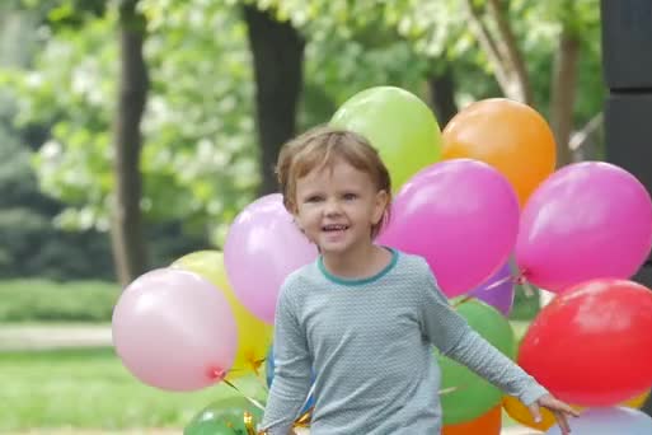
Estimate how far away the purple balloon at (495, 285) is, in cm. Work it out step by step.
Endpoints: (468, 294), (511, 259)
Physical size ≈ 18.5 cm
Apparent size = sqrt((511 - 468)^2 + (294 - 259)^2) = 55 px
Focal length ≈ 2760 px
Depth = focal length * physical size / apparent size = 2760 * 18.5 / 55 = 928.4 cm
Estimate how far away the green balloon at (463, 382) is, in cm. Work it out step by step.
Endpoints: (474, 299), (474, 419)
Physical size ≈ 36.3 cm
Apparent size = 419 - 299 = 120 px
Depth = focal length * physical size / apparent size = 2760 * 36.3 / 120 = 834.9 cm
